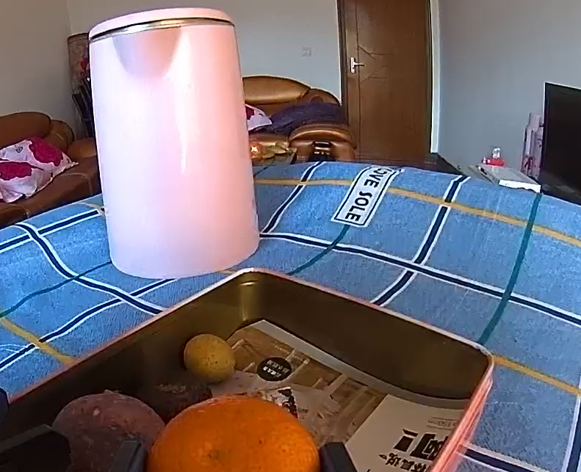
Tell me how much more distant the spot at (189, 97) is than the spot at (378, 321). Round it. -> 4 inches behind.
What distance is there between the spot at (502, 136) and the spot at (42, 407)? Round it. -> Just about 124 inches.
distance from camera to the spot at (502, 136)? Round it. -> Estimated at 110 inches.
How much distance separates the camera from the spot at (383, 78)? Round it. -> Depth: 164 inches.
